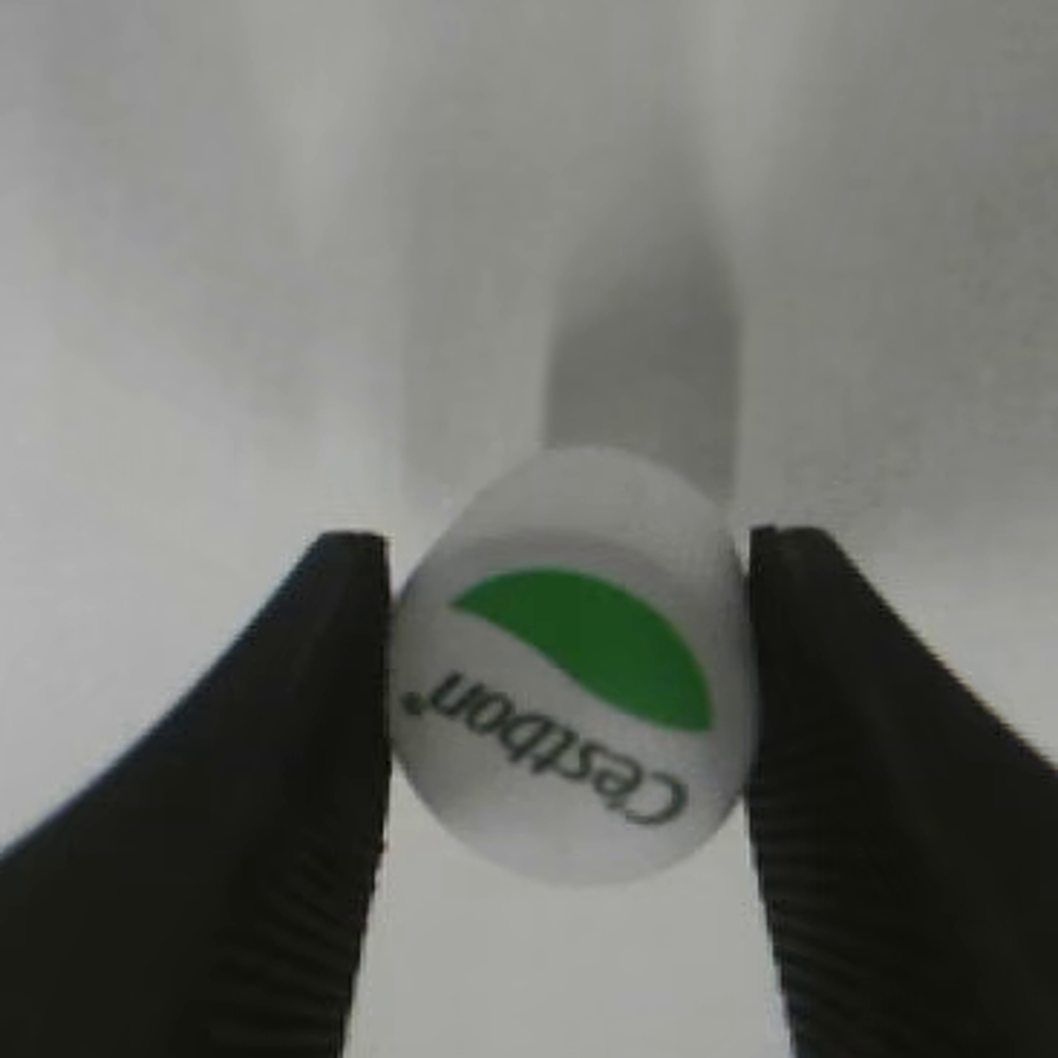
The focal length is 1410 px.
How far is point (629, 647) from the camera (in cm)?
10.6
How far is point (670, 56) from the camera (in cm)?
12.1
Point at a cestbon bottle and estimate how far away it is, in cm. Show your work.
Location: (569, 664)
Opposite edges: (573, 448), (573, 883)
Apparent size = 883 - 448 = 435 px
Actual size ~ 3.4 cm
Depth = focal length * actual size / apparent size = 1410 * 3.4 / 435 = 11.0 cm
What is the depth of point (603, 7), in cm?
12.0
